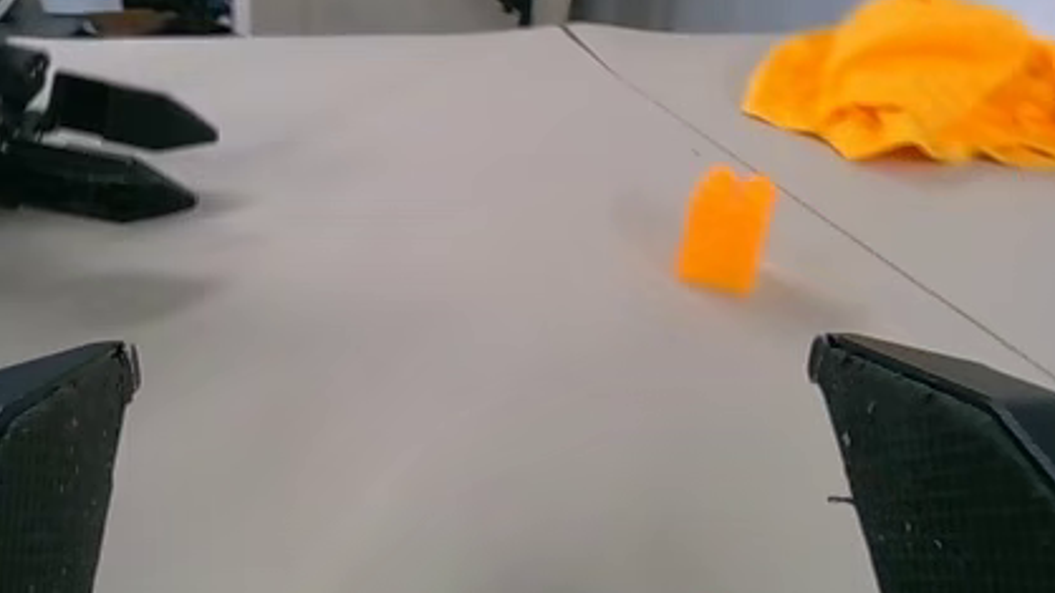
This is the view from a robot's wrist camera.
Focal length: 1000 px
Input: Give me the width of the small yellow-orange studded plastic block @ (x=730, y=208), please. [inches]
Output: It's about 1.2 inches across.
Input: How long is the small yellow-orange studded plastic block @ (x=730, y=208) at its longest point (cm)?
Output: I'd say 4.6 centimeters.
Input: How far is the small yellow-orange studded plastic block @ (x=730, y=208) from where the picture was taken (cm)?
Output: 39.4 centimeters from the camera.
